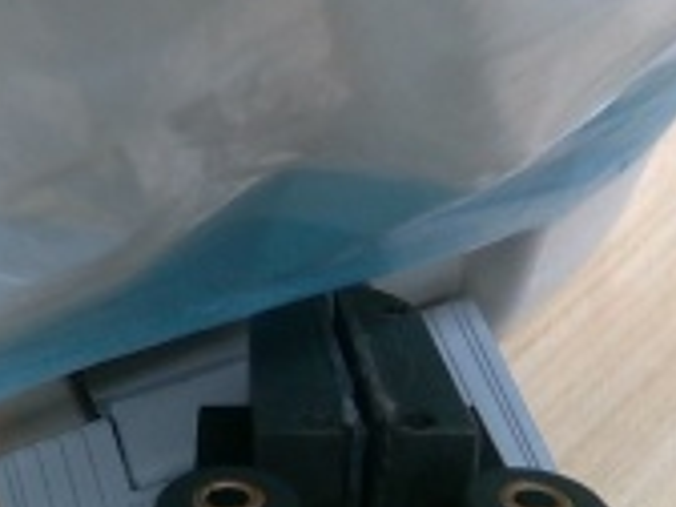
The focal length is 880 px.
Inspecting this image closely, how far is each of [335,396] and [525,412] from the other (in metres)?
0.026

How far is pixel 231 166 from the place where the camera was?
58mm

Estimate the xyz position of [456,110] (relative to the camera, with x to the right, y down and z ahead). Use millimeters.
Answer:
(8, -9, 59)

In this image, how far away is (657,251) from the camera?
0.151m

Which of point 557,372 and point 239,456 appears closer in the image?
point 239,456

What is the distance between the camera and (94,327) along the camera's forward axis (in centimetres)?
6.9

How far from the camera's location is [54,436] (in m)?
0.093

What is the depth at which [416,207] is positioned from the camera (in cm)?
6.8

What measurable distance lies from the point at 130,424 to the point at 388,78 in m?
0.055

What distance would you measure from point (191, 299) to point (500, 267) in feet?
0.132

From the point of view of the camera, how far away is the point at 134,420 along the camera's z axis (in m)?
0.094

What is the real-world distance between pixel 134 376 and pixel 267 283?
0.102 feet

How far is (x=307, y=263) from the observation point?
0.240 feet

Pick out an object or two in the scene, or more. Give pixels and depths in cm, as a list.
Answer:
- grey pedal (102, 484): 8.9 cm

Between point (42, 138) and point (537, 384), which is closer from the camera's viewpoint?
point (42, 138)

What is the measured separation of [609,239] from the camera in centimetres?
15.2

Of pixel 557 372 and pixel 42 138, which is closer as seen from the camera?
pixel 42 138

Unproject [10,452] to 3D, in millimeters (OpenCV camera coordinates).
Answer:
(-36, 22, 91)
